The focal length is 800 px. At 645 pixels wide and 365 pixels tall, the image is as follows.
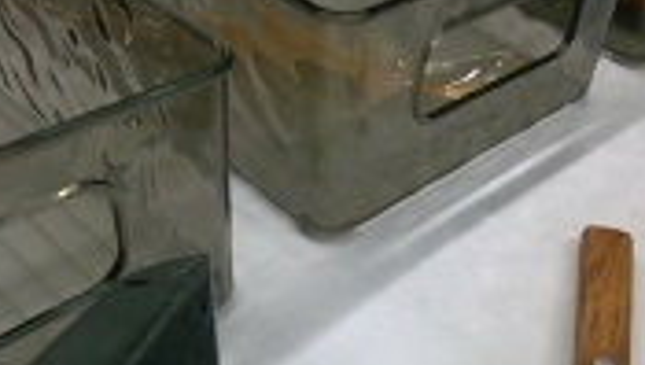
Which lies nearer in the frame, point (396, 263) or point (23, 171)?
point (23, 171)

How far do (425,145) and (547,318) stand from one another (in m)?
0.067

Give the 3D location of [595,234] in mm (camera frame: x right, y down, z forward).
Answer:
(86, 16, 243)

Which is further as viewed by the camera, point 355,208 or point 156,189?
point 355,208

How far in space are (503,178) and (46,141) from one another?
0.550 feet

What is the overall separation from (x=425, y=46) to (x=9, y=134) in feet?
0.473

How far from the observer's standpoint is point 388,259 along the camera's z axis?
0.245 metres

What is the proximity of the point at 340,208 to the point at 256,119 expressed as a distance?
3.7 cm

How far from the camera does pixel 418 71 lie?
232 millimetres

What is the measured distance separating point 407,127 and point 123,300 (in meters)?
0.164

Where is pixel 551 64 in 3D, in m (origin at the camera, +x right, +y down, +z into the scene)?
(0.083, -0.043, 0.286)

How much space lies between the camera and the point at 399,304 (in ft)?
0.754

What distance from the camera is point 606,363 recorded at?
0.658 ft

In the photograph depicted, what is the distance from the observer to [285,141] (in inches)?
9.45

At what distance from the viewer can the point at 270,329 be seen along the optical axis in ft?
0.724

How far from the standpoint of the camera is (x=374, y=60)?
0.215 meters

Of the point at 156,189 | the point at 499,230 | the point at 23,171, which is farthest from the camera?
the point at 499,230

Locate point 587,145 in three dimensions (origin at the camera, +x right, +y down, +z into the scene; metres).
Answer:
(0.102, -0.014, 0.298)

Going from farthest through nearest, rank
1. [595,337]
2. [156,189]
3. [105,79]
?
[105,79]
[595,337]
[156,189]

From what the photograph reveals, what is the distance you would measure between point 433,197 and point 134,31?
110 millimetres

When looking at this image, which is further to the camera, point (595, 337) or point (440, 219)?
point (440, 219)

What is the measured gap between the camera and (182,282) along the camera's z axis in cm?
9.2

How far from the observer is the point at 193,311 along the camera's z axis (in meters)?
0.090
